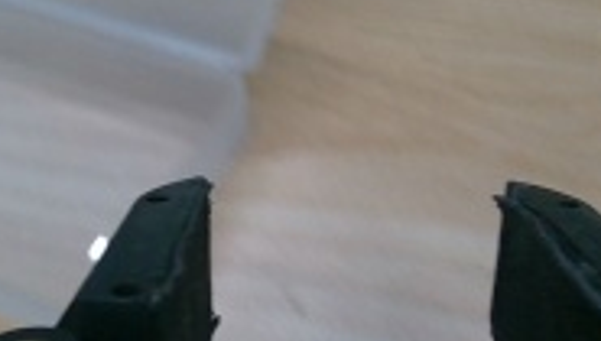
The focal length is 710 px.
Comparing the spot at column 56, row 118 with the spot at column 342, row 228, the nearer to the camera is the spot at column 342, row 228.
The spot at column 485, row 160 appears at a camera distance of 174 millimetres.
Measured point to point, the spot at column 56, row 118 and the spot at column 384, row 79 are 88 millimetres apart.
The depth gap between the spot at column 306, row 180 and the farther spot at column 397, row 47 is 28 millimetres.
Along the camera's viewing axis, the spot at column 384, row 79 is 193 millimetres out.
